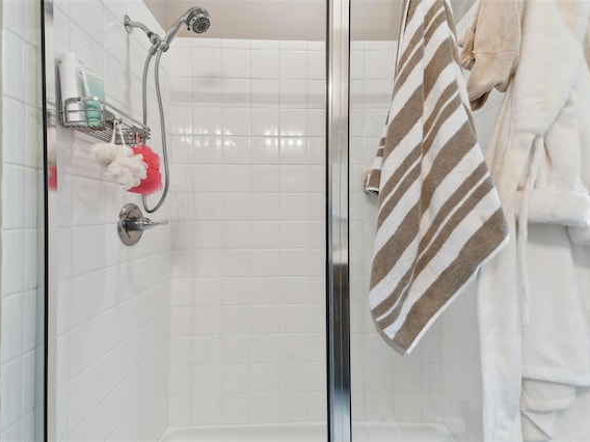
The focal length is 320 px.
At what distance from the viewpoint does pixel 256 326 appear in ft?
4.31

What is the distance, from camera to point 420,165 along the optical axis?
59 cm

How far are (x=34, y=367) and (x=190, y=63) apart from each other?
1131mm

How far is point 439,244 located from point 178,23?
1.05 m

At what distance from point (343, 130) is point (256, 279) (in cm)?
79

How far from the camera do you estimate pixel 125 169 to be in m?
0.77

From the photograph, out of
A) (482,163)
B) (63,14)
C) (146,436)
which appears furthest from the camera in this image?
(146,436)

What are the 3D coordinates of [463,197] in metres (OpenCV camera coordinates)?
(0.30, -0.04, 0.55)

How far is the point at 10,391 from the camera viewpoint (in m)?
0.60

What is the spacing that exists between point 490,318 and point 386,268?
0.23 meters

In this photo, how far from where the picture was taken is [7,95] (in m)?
0.59

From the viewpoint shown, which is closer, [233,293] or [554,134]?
[554,134]

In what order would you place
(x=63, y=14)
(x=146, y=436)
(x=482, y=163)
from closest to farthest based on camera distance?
1. (x=482, y=163)
2. (x=63, y=14)
3. (x=146, y=436)

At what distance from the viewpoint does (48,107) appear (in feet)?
2.17

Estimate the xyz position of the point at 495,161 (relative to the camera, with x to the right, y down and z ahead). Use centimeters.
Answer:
(41, -12, 64)

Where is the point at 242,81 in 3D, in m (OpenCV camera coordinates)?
(-0.21, -0.57, 1.30)

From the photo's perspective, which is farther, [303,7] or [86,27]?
[303,7]

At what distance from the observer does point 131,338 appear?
40.4 inches

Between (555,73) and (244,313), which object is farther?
(244,313)

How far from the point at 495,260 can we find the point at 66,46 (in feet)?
3.35

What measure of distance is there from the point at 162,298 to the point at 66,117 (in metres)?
0.75

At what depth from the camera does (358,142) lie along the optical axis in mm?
754

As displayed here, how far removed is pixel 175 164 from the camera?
1303 mm
